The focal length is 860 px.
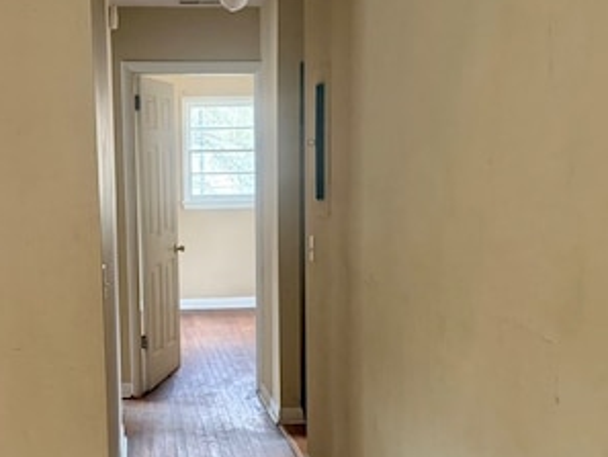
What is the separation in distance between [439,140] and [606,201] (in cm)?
81

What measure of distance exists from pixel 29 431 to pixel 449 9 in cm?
163

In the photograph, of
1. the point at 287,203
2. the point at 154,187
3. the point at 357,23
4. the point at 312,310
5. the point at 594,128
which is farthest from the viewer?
the point at 154,187

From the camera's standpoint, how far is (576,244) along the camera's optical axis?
1570mm

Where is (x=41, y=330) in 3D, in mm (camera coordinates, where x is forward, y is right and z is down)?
(2419, -762, 296)

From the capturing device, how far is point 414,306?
2.45 m

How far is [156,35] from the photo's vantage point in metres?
5.30

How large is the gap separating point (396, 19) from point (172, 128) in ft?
12.4

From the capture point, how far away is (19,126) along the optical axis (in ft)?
7.79

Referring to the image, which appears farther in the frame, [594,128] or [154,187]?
[154,187]

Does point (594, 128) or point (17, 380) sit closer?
point (594, 128)

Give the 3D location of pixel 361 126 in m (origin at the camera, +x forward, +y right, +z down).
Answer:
(2.98, 0.19, -0.34)

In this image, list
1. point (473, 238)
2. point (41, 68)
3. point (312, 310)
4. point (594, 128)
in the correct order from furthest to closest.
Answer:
point (312, 310), point (41, 68), point (473, 238), point (594, 128)

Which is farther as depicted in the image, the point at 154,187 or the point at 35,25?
the point at 154,187

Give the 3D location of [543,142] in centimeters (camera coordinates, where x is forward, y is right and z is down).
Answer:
(169, 44, -16)

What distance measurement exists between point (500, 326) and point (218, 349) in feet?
16.7

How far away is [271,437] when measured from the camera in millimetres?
4576

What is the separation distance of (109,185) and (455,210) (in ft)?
5.06

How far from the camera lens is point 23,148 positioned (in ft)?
7.81

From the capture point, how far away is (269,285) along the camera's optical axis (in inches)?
197

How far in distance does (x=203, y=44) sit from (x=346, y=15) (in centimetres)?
237

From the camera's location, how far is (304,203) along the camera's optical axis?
469 centimetres

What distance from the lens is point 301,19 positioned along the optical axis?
470 cm
